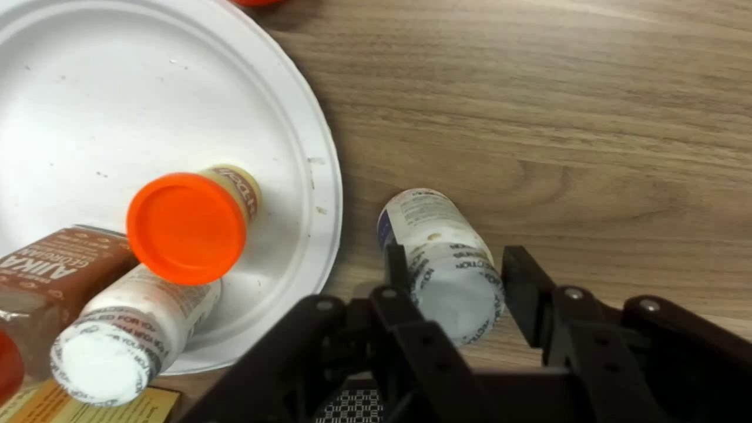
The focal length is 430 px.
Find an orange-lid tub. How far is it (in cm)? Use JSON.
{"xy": [190, 226], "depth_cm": 18.6}
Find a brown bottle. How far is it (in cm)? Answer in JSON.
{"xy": [64, 265], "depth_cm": 20.0}
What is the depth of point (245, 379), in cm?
9.0
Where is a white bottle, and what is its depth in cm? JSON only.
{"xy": [438, 220], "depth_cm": 18.3}
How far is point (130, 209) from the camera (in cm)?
18.3
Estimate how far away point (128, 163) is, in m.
0.234
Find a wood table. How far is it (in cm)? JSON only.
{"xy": [529, 118], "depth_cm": 22.7}
